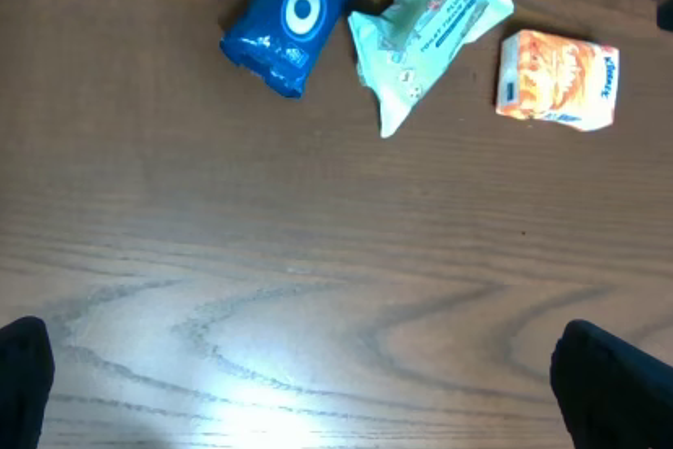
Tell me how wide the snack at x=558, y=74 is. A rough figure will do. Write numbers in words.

seven centimetres

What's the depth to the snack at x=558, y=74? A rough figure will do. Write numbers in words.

thirty-five centimetres

